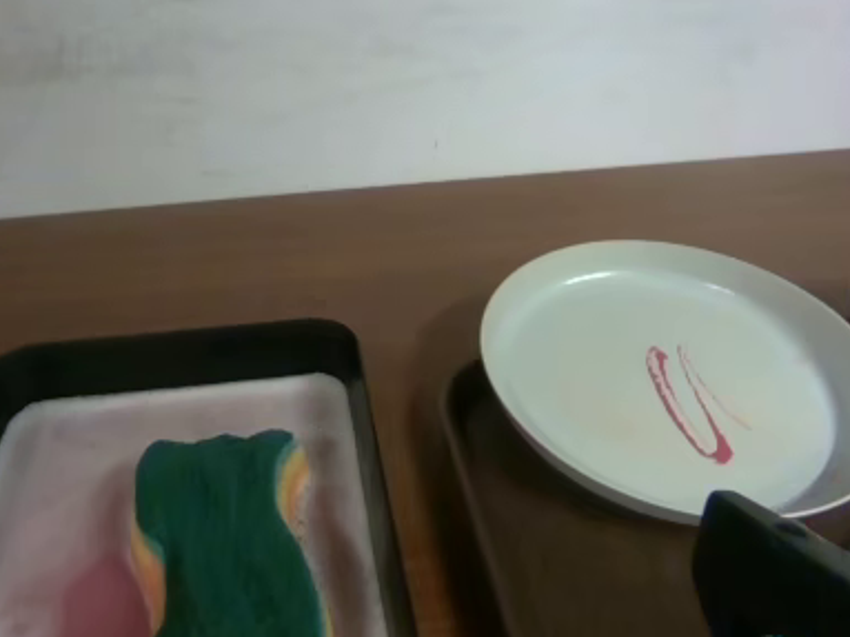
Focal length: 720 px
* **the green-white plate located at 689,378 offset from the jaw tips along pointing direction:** 23cm.
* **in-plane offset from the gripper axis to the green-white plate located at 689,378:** 17cm right; 13cm down.
